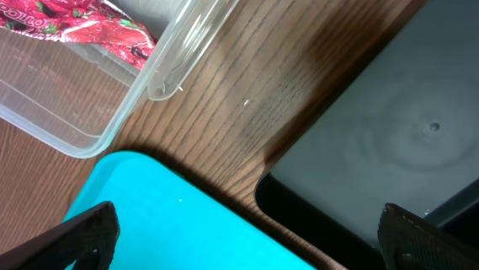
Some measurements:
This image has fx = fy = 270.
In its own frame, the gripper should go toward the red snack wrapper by 14.8 cm left and 6.4 cm up.
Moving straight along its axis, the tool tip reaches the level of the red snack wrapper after 13.3 cm.
